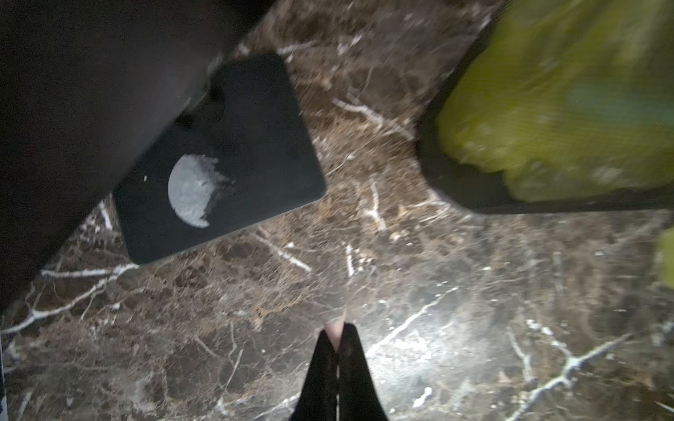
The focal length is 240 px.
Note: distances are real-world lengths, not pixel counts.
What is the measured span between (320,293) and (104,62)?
0.926 feet

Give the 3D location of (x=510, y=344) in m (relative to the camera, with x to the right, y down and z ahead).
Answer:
(0.236, 0.170, 0.336)

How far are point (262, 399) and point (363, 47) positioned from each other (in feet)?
1.558

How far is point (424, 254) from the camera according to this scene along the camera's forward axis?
1.103 ft

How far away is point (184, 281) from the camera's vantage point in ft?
0.981

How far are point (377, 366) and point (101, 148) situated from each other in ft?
1.117

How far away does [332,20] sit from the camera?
36.0 cm

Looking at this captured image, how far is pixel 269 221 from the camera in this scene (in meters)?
0.320

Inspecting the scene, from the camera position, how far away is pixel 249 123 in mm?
318

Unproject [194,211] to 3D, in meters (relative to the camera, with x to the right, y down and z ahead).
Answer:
(-0.182, 0.000, 0.299)

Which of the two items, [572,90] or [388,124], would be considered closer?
[572,90]

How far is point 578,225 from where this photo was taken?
36.6 centimetres

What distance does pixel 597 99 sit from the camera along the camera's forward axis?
147 millimetres

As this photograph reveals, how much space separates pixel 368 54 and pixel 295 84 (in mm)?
121

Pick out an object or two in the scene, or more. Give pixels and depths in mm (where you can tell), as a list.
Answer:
- bin (456, 188): 331 mm
- sticky note (337, 323)

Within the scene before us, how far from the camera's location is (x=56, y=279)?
283 mm

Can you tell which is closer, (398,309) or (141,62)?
(141,62)

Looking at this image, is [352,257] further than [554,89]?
Yes
